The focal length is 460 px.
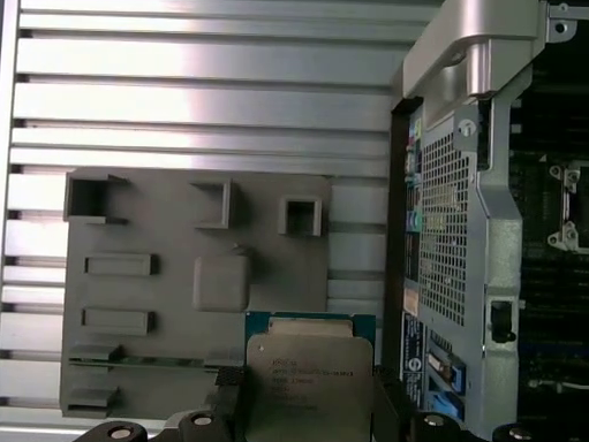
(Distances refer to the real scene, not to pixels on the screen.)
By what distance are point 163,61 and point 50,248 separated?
0.617 ft

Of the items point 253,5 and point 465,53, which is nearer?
point 465,53

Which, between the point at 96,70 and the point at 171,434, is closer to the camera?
the point at 171,434

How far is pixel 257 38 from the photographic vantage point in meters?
0.39

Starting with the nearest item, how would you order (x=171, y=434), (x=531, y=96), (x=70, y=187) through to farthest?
(x=171, y=434) < (x=70, y=187) < (x=531, y=96)

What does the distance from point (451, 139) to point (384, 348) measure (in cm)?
18.1

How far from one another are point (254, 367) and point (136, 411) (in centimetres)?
27.5

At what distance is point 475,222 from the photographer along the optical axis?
9.25 inches

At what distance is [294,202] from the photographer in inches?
13.65

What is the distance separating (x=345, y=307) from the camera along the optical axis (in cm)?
39.0

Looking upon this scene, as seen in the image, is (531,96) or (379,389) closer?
(379,389)

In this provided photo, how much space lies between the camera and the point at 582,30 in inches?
9.31

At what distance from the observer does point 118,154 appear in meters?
0.39

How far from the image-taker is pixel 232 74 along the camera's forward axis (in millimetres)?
390

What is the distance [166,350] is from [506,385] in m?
0.26

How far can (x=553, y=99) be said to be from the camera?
1.215ft

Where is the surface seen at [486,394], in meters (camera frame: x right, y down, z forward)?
(0.091, 0.082, 0.220)

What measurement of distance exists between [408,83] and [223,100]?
0.518 ft

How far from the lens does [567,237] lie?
0.37 meters

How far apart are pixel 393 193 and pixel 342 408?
0.796 ft

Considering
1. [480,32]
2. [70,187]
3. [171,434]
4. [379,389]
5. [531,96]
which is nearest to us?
[171,434]

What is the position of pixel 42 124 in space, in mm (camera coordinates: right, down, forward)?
(-221, -84, 389)

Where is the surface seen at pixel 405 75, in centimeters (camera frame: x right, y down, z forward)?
(8.0, -10.6, 33.1)
